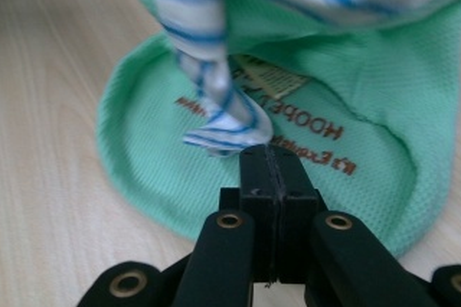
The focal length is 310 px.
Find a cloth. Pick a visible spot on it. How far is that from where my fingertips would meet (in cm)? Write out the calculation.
Where the fingertips would meet: pixel (258, 170), depth ≈ 11.2 cm
Cloth: pixel (365, 121), depth ≈ 14.8 cm
Forward = object depth - fingertip depth = 14.8 - 11.2 = 3.6 cm
Right of the fingertips ≈ 5.4 cm
Down from the fingertips ≈ -2.1 cm
Total distance = √(forward² + right² + down²) = √(3.6² + 5.4² + (-2.1)²) = 6.8 cm
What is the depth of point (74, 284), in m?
0.134
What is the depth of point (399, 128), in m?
0.141
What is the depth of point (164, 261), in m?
0.132
